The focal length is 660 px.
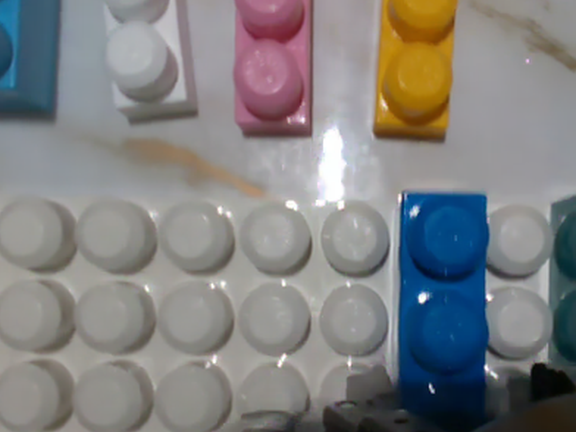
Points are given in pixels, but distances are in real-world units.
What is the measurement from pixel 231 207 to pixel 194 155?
42 mm

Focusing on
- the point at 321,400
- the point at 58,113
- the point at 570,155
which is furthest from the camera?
the point at 58,113

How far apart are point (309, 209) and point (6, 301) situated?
124mm

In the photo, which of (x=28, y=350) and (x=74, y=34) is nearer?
(x=28, y=350)

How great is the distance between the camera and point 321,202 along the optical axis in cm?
27.9

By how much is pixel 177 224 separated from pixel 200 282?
0.084 feet

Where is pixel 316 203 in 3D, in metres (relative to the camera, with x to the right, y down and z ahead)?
(0.012, -0.005, 0.278)

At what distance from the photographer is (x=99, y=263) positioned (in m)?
0.270

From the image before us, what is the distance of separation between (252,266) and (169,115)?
0.266 feet

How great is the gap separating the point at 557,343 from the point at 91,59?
9.31 inches

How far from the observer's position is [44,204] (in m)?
0.272

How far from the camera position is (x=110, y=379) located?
267 millimetres

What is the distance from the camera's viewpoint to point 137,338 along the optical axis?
0.271 m

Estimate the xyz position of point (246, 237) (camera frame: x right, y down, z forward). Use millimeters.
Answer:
(-16, 8, 264)

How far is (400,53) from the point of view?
26.2cm

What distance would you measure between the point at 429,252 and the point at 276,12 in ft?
0.385

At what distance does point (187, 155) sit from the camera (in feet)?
1.004

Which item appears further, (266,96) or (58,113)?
(58,113)

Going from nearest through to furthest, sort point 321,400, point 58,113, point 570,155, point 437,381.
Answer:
point 437,381
point 321,400
point 570,155
point 58,113

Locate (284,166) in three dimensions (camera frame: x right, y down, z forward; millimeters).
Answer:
(-2, -22, 301)

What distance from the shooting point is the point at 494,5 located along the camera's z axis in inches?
11.68

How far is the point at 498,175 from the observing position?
0.291 m

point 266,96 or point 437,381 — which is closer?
point 437,381
